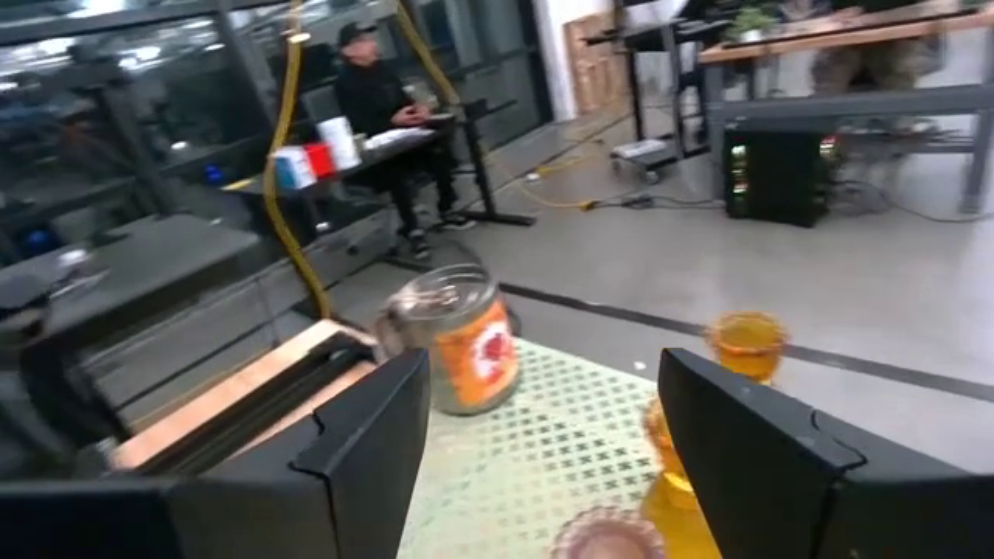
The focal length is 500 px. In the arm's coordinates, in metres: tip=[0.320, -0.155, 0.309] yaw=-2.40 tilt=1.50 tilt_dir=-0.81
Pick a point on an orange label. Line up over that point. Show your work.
Orange label: pixel (474, 347)
Going straight down, the gripper lands: below the picture
Gap right in the picture ≈ -0.066 m
Gap up in the picture ≈ 0.207 m
Picture right, in the arm's axes = (cos(yaw), sin(yaw)) = (cos(-2.40), sin(-2.40)) = (-0.737, -0.675)
Picture up, in the arm's axes = (-sin(yaw), cos(yaw)) = (0.675, -0.737)
Move = gap right × picture right + gap up × picture up = -0.066 × (-0.737, -0.675) + 0.207 × (0.675, -0.737) = (0.188, -0.108) m
Goal = tip + move = (0.320, -0.155) + (0.188, -0.108) = (0.508, -0.263) m
Distance to move = √(0.188² + (-0.108)²) = 0.217 m
Lined up already (within 0.02 m)? 0.217 ≥ 0.02, so no
